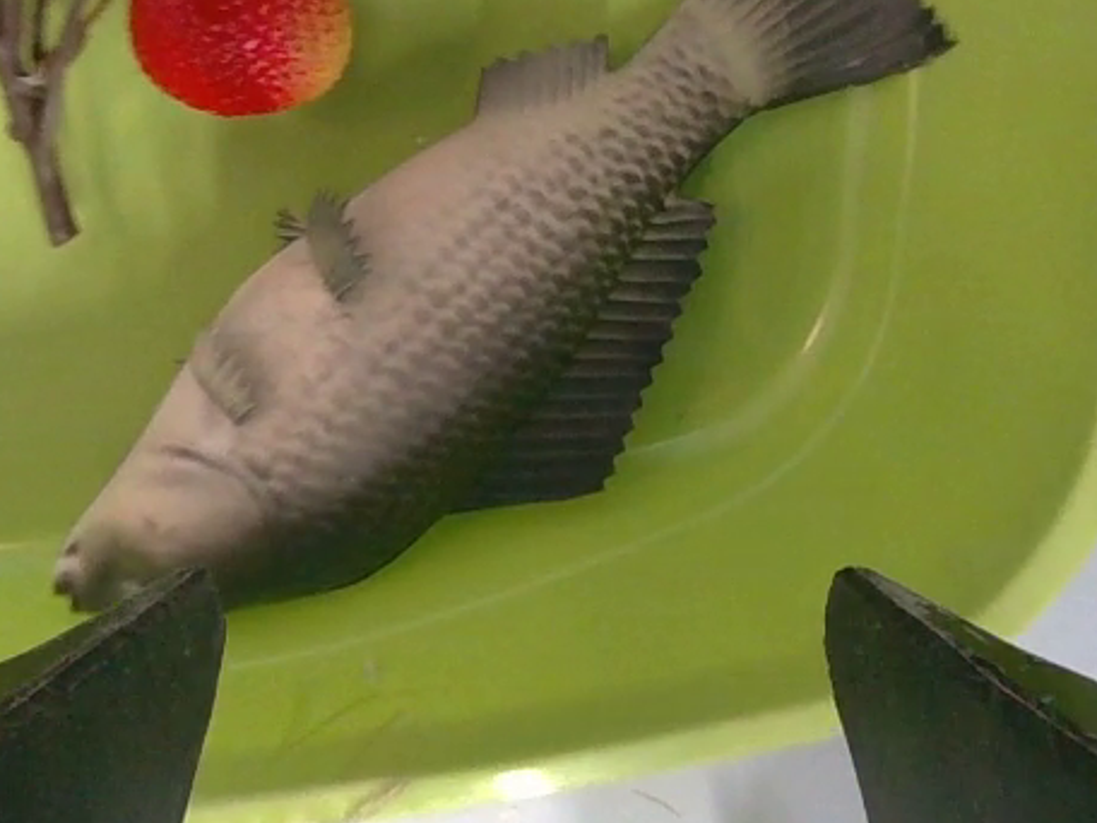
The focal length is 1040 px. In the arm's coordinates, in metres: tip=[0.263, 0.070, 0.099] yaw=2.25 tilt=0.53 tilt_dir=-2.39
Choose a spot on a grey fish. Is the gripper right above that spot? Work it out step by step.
Grey fish: at (407, 388)
Where the gripper would land: (536, 439)
Gap right in the image: about -0.024 m
Gap up in the image: about 0.013 m
Image right, in the arm's axes = (cos(yaw), sin(yaw)) = (cos(2.25), sin(2.25)) = (-0.628, 0.778)
Image up, in the arm's axes = (-sin(yaw), cos(yaw)) = (-0.778, -0.628)
Move = gap right * image right + gap up * image up = -0.024 * (-0.628, 0.778) + 0.013 * (-0.778, -0.628) = (0.005, -0.027) m
Goal = tip + move = (0.263, 0.070) + (0.005, -0.027) = (0.268, 0.043) m
Length of the move = sqrt(0.005^2 + (-0.027)^2) = 0.027 m
Lined up (within 0.02 m)? 0.027 >= 0.02, so no
